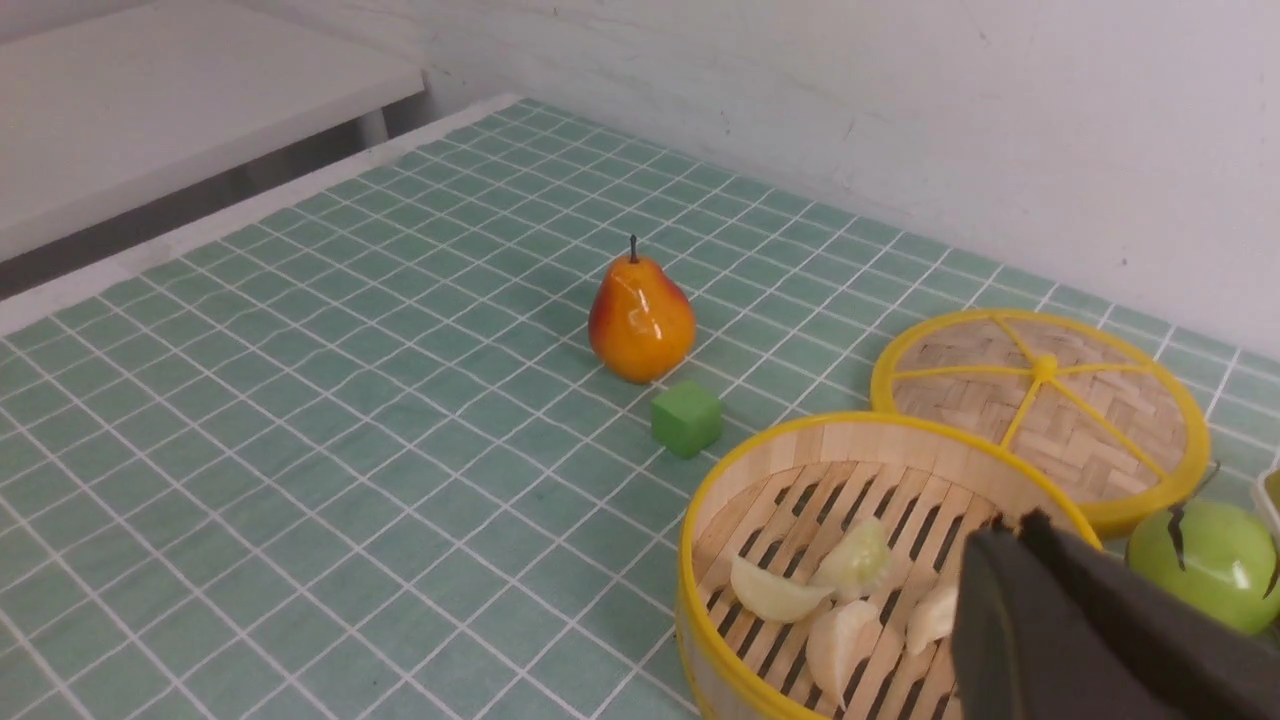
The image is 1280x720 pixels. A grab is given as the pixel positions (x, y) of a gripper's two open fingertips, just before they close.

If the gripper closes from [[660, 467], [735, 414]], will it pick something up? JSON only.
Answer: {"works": true}

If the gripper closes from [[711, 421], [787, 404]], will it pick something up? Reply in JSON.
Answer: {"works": false, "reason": "finger_hits_object"}

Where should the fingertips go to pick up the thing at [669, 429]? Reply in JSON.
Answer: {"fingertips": [[643, 431], [730, 437]]}

